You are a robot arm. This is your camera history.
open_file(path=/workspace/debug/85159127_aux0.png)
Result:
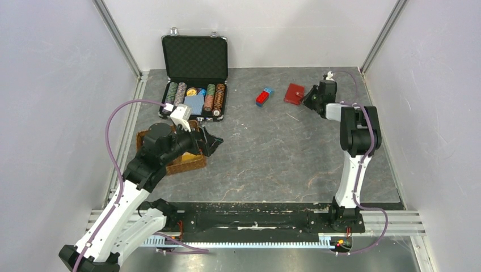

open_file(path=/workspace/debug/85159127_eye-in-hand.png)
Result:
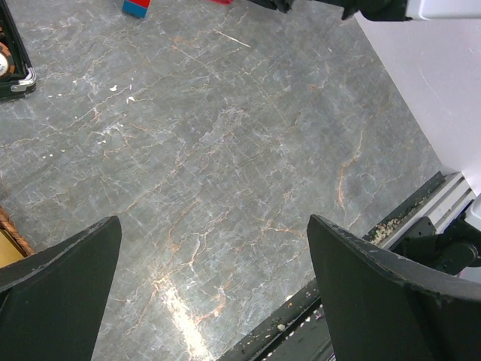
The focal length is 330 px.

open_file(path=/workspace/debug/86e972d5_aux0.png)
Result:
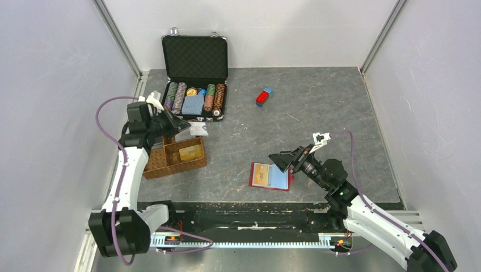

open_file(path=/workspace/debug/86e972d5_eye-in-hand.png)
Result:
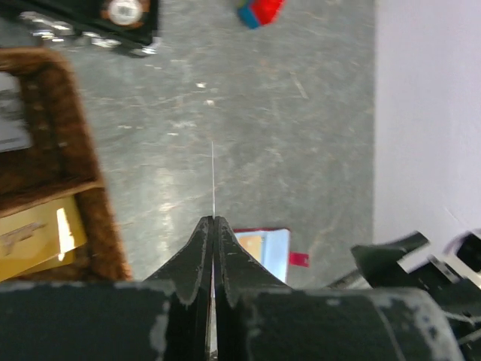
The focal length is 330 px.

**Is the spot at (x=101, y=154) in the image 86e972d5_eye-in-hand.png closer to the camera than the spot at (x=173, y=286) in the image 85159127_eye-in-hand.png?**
Yes.

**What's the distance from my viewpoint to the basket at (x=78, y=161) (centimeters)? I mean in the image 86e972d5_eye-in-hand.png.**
24.7 cm.

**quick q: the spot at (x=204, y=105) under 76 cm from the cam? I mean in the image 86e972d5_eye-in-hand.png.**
Yes.

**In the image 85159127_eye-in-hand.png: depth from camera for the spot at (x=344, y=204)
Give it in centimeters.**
54.7 cm.

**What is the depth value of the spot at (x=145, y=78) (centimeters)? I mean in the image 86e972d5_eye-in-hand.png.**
34.2 cm.

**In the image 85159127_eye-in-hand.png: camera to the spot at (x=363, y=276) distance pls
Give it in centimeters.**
9.5 cm.

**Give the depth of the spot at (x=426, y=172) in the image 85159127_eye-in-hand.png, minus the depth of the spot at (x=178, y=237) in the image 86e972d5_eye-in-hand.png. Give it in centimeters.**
31.5 cm.

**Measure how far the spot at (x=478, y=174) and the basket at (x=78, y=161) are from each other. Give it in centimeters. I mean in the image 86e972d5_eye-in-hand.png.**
82.2 cm.

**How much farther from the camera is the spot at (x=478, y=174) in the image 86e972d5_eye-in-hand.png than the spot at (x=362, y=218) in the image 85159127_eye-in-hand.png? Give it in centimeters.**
19.1 cm.

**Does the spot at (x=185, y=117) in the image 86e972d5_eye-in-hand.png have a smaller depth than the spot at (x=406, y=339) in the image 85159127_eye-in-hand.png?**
No.

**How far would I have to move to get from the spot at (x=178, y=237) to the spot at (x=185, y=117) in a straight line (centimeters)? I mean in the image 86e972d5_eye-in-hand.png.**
14.3 cm.

